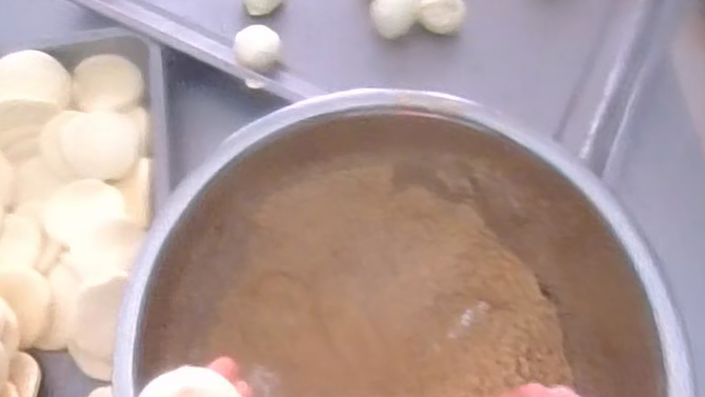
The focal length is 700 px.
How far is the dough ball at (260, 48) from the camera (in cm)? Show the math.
Edges: (232, 48), (282, 48)
Real size ≈ 5.0 cm
Size in the image = 282 - 232 = 50 px
Depth = focal length · real size / size in the image = 700 · 5.0 / 50 = 70.0 cm
